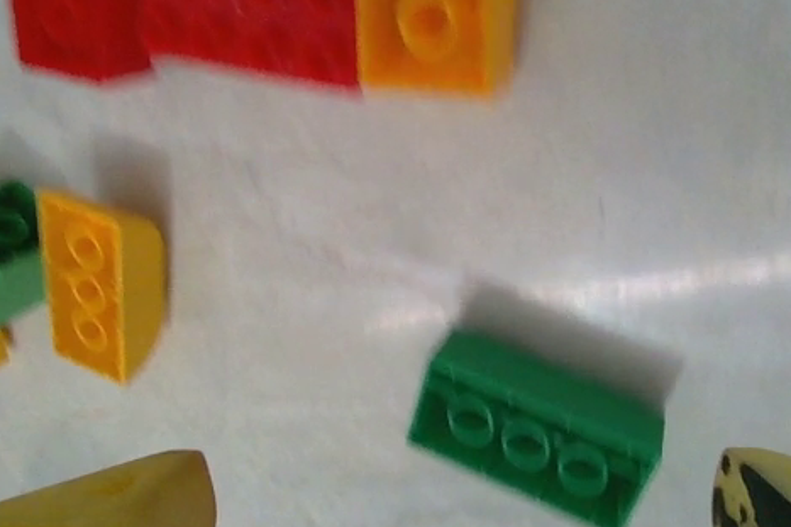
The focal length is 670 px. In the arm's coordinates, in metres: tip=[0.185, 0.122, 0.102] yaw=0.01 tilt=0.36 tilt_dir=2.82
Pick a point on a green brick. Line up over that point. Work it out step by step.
Green brick: at (539, 429)
Spot straight below the gripper: (577, 250)
Error right in the picture ≈ -0.004 m
Error up in the picture ≈ -0.045 m
Picture right, in the arm's axes = (cos(yaw), sin(yaw)) = (cos(0.01), sin(0.01)) = (1.000, 0.010)
Picture up, in the arm's axes = (-sin(yaw), cos(yaw)) = (-0.010, 1.000)
Move = error right × picture right + error up × picture up = -0.004 × (1.000, 0.010) + (-0.045) × (-0.010, 1.000) = (-0.004, -0.045) m
Goal = tip + move = (0.185, 0.122) + (-0.004, -0.045) = (0.181, 0.077) m
Length of the move = √((-0.004)² + (-0.045)²) = 0.045 m
Lined up already (within 0.02 m)? 0.045 ≥ 0.02, so no
